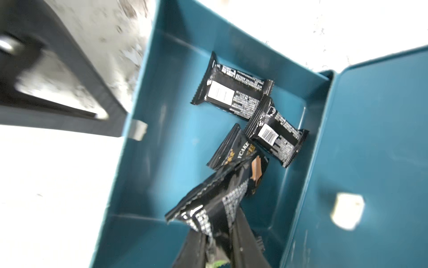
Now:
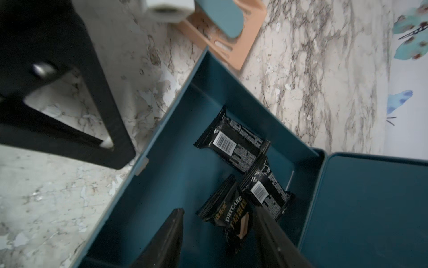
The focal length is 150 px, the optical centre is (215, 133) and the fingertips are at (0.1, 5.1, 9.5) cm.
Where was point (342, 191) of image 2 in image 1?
[354, 107]
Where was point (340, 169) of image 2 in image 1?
[351, 84]
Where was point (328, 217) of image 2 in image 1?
[338, 138]
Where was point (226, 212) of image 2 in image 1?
[234, 158]
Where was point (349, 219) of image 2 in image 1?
[361, 133]
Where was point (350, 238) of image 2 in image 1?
[362, 151]
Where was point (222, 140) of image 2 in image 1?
[217, 90]
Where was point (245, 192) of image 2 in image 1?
[252, 137]
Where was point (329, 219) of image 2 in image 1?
[340, 139]
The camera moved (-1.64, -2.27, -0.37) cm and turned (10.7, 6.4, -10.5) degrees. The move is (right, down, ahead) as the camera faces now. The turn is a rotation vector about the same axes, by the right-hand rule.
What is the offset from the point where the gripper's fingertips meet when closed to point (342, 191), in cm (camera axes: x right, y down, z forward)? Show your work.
In image 1: (354, 107)
Lens distortion: small, but non-square pixels can throw off triangulation
Depth by eye: about 12.1 cm
Right of the camera: about 10.3 cm
Down from the camera: about 4.4 cm
Offset = (right, down, depth) - fingertips = (10.3, 4.4, 12.1) - (0.1, 5.1, 9.5) = (10.2, -0.7, 2.6) cm
Is that point where the fingertips would close? no
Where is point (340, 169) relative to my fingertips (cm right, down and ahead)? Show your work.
In image 1: (351, 84)
Lens distortion: small, but non-square pixels can throw off triangulation
Depth by eye: about 12.9 cm
Right of the camera: about 10.8 cm
Down from the camera: about 2.9 cm
Offset = (right, down, depth) - fingertips = (10.8, 2.9, 12.9) - (0.1, 5.1, 9.5) = (10.7, -2.2, 3.4) cm
Is that point where the fingertips would close? no
